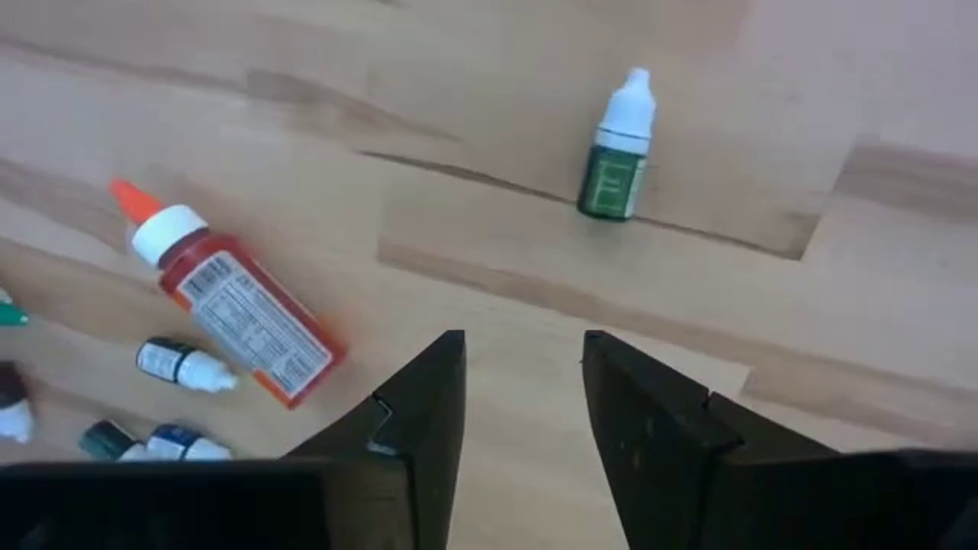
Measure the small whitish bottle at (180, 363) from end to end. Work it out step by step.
Actual size ≈ 4.9 cm
Opposite edges: (140, 350), (236, 382)
Apparent size = sqrt((236 - 140)^2 + (382 - 350)^2) = 101 px
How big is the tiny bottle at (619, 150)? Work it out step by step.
Actual size ≈ 4.9 cm
Opposite edges: (602, 219), (641, 68)
Apparent size = sqrt((641 - 602)^2 + (219 - 68)^2) = 156 px
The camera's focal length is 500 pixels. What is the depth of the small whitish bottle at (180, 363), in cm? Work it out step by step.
Depth = focal length * actual size / apparent size = 500 * 4.9 / 101 = 24.3 cm
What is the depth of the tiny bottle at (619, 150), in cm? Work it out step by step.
Depth = focal length * actual size / apparent size = 500 * 4.9 / 156 = 15.7 cm
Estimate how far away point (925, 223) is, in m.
0.159
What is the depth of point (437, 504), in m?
0.076
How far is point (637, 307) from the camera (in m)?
0.191
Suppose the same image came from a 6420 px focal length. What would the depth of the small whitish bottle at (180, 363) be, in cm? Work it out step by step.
Depth = focal length * actual size / apparent size = 6420 * 4.9 / 101 = 311.5 cm
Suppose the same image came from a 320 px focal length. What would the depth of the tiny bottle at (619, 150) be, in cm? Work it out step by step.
Depth = focal length * actual size / apparent size = 320 * 4.9 / 156 = 10.1 cm
